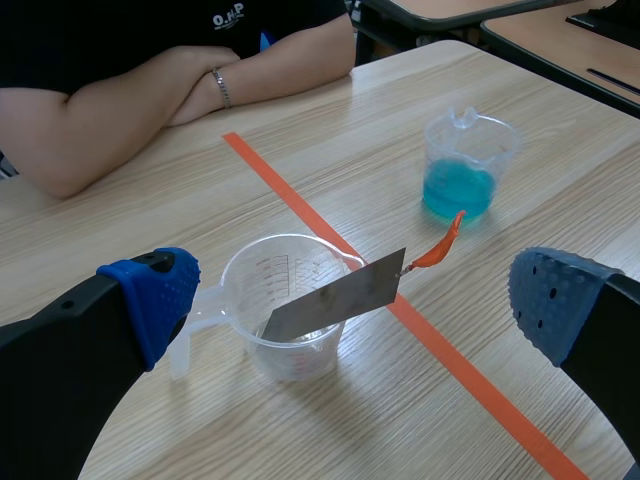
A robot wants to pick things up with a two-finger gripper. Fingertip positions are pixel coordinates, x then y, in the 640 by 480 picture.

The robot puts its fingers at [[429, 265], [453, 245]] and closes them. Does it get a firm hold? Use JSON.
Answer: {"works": false, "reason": "too_narrow"}

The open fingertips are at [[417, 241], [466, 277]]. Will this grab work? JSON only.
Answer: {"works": true}

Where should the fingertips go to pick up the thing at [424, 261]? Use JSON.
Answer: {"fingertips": [[427, 244], [458, 266]]}

